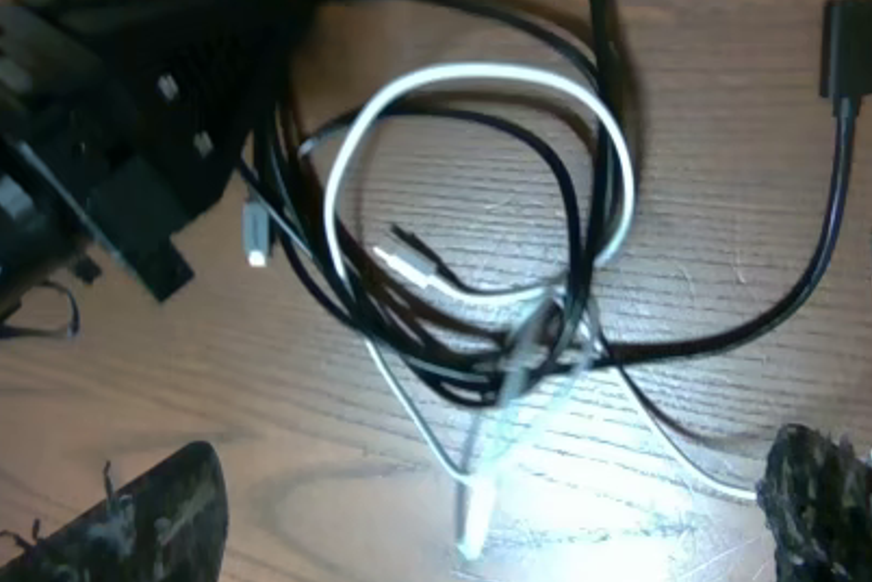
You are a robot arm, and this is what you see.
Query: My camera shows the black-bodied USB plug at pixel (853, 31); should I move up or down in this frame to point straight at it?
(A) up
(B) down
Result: A
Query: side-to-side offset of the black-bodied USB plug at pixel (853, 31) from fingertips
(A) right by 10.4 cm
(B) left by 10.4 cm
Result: A
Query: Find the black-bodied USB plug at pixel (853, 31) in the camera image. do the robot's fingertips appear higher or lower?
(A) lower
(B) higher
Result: A
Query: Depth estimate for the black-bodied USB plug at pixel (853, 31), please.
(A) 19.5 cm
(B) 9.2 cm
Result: A
